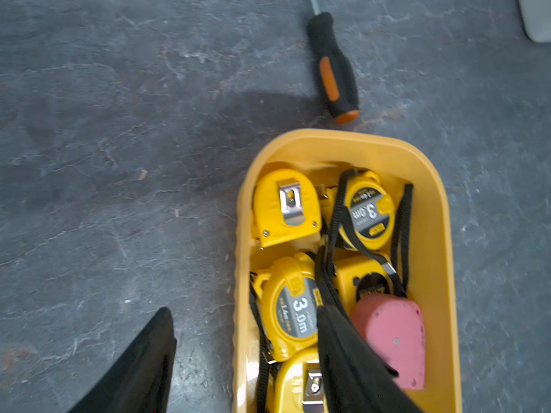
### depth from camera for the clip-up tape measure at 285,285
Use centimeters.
Roughly 18.7 centimeters.

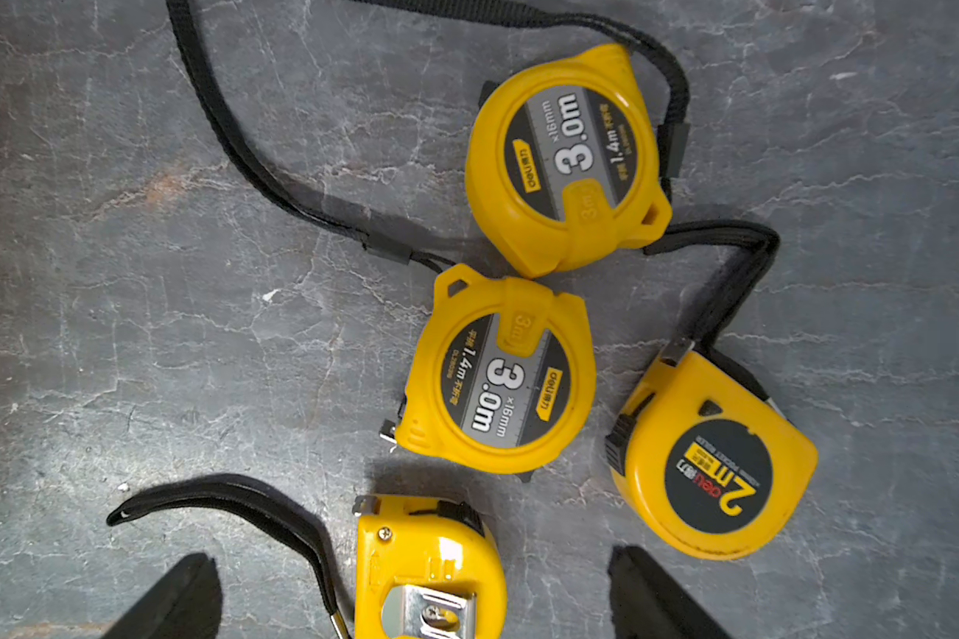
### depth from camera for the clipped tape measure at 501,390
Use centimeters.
Roughly 15.8 centimeters.

